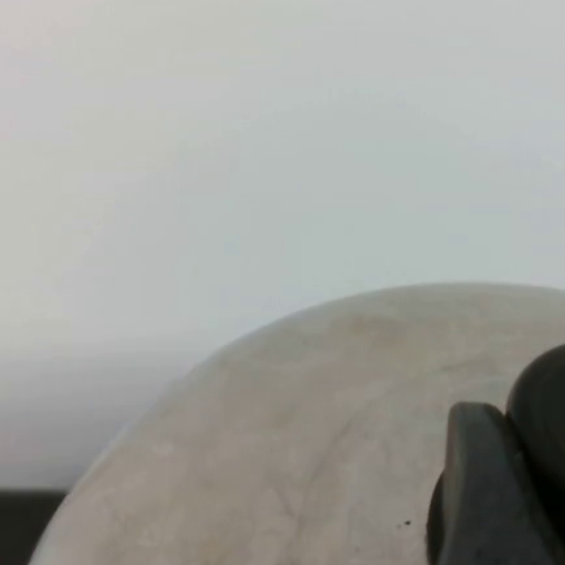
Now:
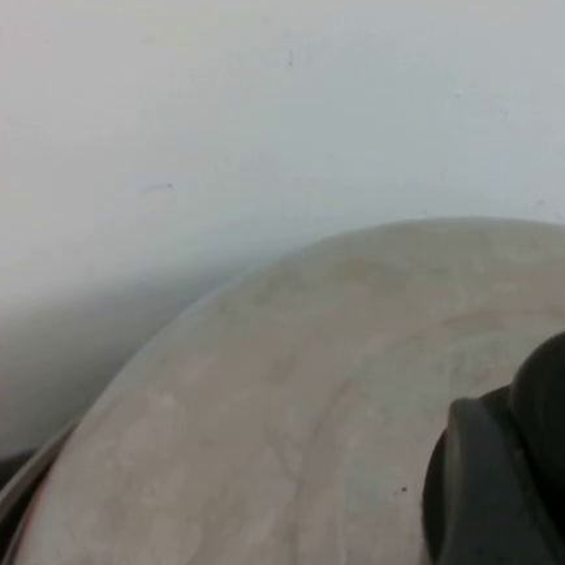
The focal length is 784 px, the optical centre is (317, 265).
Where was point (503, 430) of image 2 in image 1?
on the gripper
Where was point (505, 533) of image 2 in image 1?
on the gripper
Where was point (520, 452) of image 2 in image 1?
on the gripper
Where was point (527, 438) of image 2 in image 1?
on the gripper
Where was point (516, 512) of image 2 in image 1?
on the gripper
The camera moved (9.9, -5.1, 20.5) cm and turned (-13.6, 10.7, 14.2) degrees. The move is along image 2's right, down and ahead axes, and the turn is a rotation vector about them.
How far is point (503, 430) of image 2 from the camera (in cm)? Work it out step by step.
Same point in image 1: it moves with the camera, so can't triangulate
Depth ≈ 9.9 cm
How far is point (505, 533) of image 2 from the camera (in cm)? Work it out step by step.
Same point in image 1: it moves with the camera, so can't triangulate
Depth ≈ 7.7 cm
